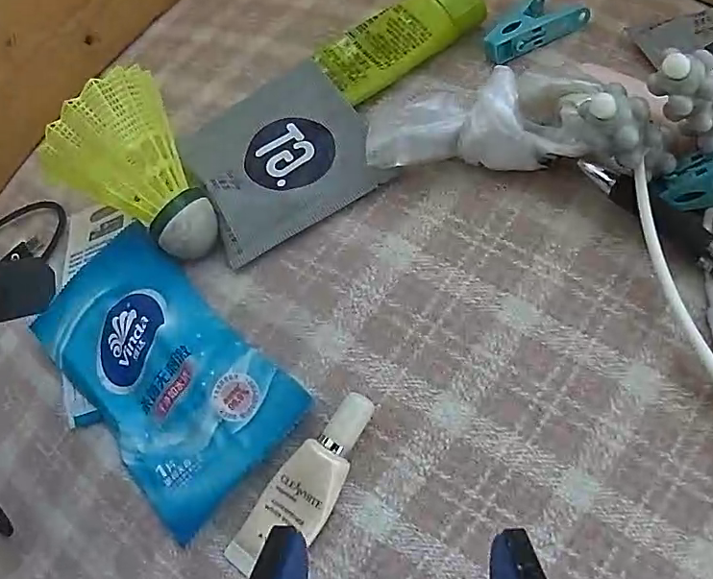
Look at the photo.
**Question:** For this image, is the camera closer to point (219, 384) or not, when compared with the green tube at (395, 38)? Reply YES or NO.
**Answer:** YES

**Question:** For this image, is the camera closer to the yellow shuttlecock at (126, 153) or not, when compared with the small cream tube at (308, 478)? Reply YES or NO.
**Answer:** NO

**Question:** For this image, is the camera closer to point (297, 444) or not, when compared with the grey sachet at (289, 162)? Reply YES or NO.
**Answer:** YES

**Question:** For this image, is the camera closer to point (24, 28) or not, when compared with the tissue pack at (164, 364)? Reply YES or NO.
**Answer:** NO

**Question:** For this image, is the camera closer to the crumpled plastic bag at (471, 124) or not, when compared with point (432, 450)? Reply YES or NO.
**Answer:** NO

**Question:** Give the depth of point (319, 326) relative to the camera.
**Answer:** Around 7.5 inches

